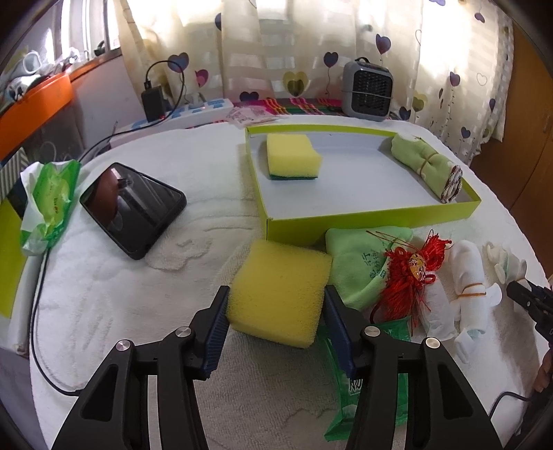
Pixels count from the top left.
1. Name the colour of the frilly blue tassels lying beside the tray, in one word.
Red
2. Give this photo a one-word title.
Clutter
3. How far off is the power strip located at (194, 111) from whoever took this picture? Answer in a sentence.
The distance from the camera to the power strip located at (194, 111) comes out to 13.2 inches.
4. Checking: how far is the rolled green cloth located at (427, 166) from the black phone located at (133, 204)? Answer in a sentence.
The direct distance between the rolled green cloth located at (427, 166) and the black phone located at (133, 204) works out to 13.3 inches.
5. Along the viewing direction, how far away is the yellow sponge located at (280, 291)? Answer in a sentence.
The yellow sponge located at (280, 291) appears at a camera distance of 4.4 inches.
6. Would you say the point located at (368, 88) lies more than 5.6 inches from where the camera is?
yep
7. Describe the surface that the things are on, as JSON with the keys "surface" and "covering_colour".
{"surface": "table", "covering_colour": "white"}
